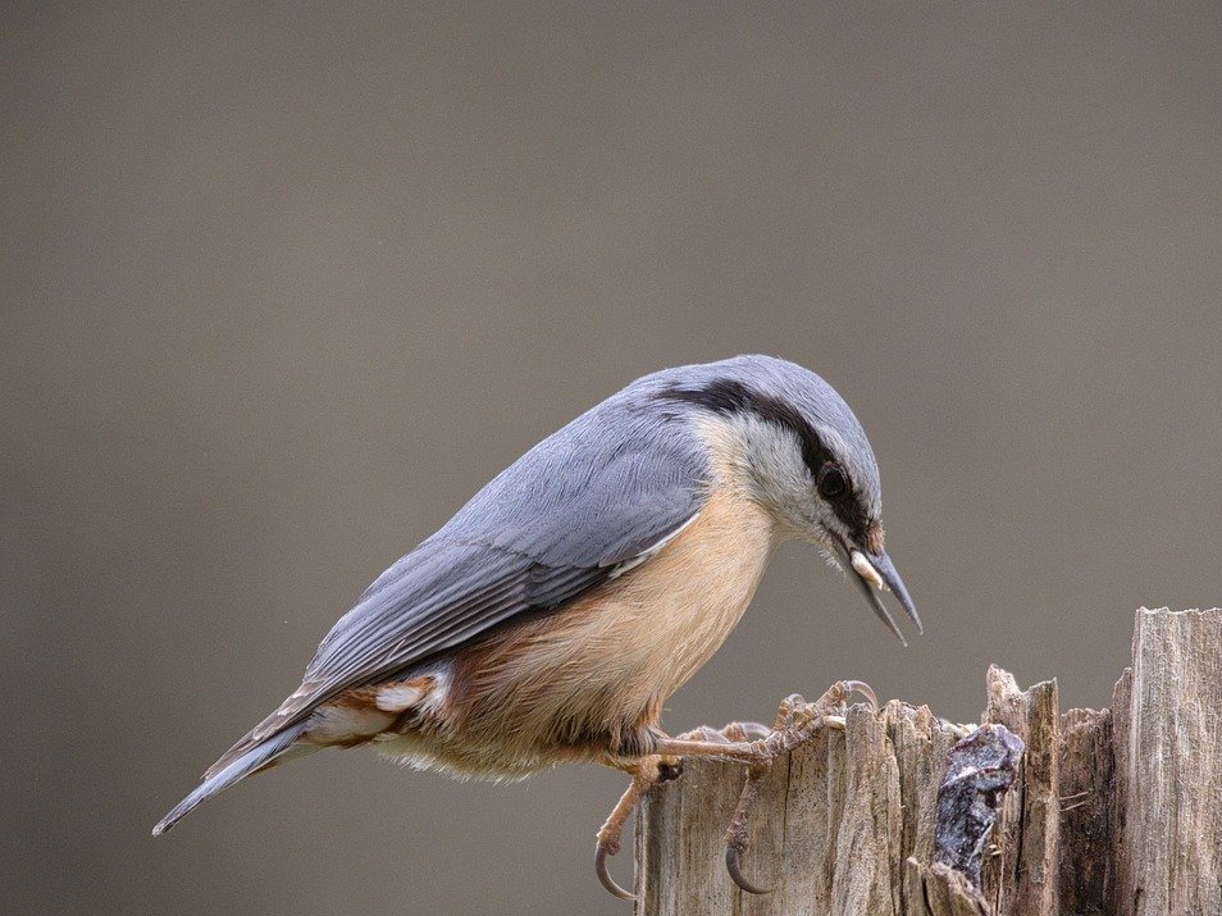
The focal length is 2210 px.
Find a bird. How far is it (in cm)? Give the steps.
Pixel: (598, 597)
Opposite edges: (159, 834), (867, 440)
Size in pixels = √((867 − 159)² + (834 − 440)²) = 810 px
Real size ≈ 12.0 cm
Distance from the camera = focal length × real size ÷ size in pixels = 2210 × 12.0 ÷ 810 = 32.7 cm
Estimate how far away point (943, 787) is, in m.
0.268
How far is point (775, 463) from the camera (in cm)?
34.1
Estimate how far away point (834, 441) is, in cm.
33.4
